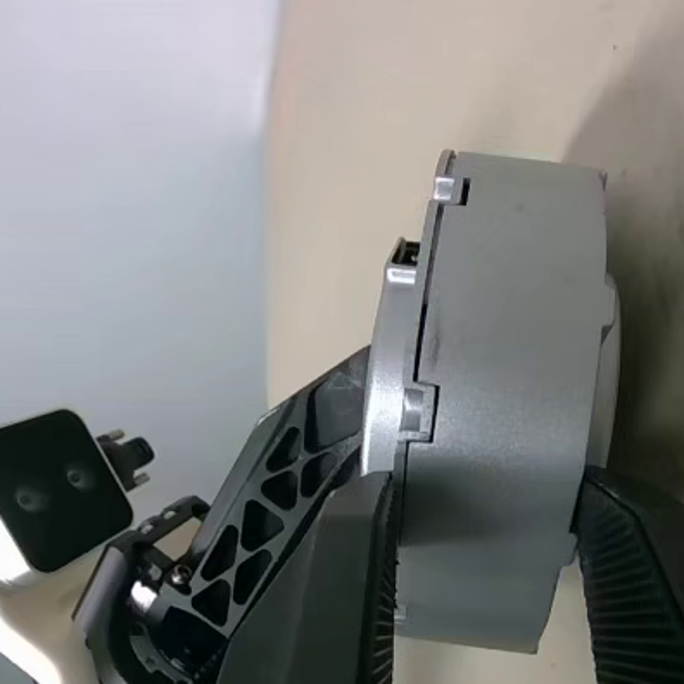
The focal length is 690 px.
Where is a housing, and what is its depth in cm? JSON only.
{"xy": [510, 399], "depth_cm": 9.1}
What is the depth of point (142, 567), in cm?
16.2
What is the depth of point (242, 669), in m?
0.064
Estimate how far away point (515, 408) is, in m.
0.090
